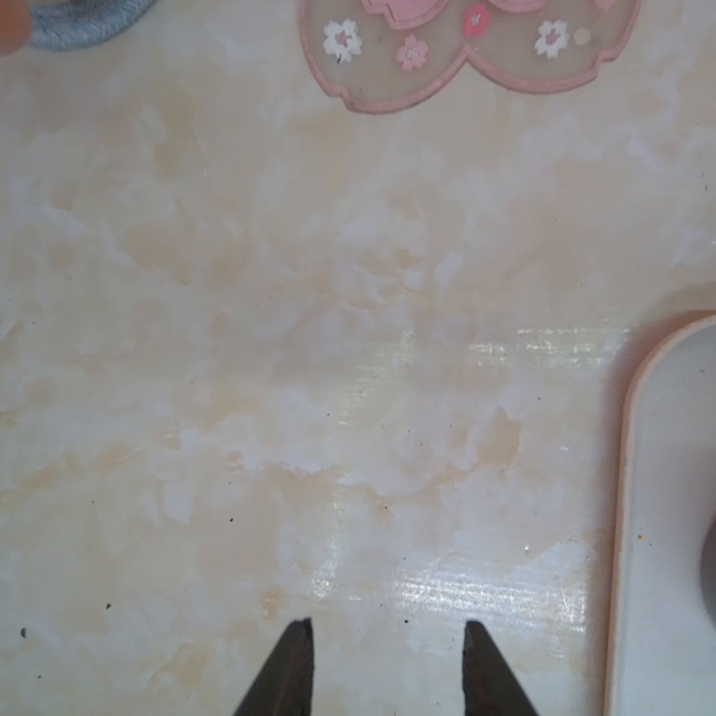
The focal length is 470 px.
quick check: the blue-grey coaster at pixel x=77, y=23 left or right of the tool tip left
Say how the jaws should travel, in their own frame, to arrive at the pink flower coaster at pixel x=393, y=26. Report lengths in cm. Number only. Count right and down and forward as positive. 0.2, -11.8, 14.2
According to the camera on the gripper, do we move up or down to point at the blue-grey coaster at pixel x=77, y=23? up
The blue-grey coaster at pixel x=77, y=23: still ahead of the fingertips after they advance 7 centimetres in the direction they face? Yes
